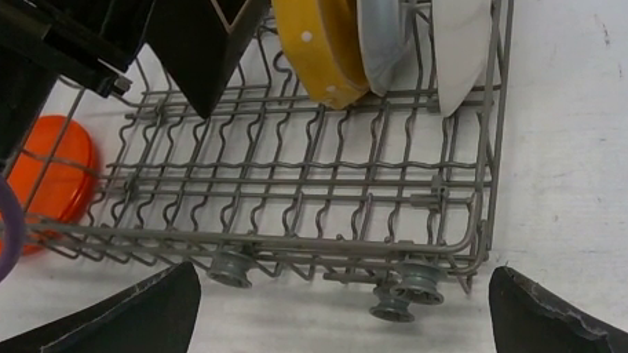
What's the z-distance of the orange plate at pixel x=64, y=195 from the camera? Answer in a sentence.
In camera coordinates, the orange plate at pixel x=64, y=195 has a depth of 0.497 m.
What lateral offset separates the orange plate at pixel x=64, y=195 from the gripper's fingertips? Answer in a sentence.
Laterally, the orange plate at pixel x=64, y=195 lies away from the gripper tips by 0.275 m left.
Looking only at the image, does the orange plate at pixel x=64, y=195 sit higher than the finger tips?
Yes.
